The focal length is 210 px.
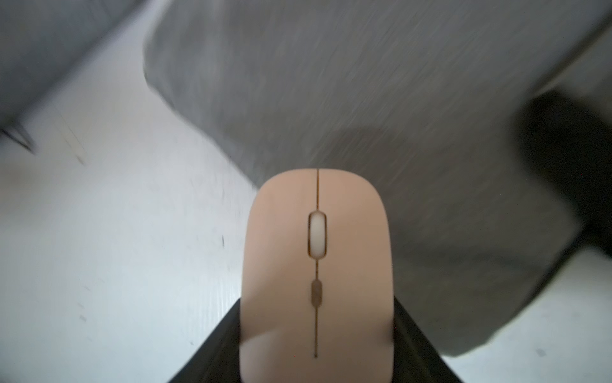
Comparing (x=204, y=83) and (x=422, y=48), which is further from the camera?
(x=204, y=83)

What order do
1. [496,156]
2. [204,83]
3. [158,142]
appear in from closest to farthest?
1. [496,156]
2. [204,83]
3. [158,142]

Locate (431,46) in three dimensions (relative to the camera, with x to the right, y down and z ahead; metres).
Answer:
(0.075, -0.080, 0.129)

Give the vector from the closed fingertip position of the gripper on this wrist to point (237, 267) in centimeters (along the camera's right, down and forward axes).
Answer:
(-6.1, 1.3, 9.3)

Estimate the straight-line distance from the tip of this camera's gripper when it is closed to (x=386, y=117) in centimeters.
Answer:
10.9

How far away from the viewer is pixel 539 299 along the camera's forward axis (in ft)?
0.46

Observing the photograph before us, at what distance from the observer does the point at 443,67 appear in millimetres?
126

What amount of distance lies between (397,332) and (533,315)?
137 millimetres

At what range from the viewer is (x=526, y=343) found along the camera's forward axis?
0.461 ft

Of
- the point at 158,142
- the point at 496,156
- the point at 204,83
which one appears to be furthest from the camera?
the point at 158,142

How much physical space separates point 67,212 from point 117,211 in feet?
0.23

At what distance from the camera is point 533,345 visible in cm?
13.9

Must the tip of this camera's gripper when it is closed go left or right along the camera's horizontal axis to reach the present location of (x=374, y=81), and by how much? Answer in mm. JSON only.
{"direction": "right", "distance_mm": 42}

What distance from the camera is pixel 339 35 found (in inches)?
5.50

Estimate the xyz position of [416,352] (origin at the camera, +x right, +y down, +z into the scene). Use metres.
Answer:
(0.034, 0.046, 0.065)

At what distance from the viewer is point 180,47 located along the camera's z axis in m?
0.17

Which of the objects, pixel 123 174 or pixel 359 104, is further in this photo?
pixel 123 174

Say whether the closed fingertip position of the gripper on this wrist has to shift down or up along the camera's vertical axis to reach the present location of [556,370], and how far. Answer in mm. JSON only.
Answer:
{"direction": "down", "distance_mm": 56}

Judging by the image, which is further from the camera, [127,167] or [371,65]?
[127,167]

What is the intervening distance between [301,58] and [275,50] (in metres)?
0.02

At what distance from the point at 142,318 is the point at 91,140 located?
18.7cm

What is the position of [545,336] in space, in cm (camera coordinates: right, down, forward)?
(15.5, 8.9, 13.8)

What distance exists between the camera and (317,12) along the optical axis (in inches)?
5.66

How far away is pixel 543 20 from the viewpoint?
4.65 inches

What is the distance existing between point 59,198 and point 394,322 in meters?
0.35

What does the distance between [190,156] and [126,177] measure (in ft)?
0.26

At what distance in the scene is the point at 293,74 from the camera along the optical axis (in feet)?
0.47
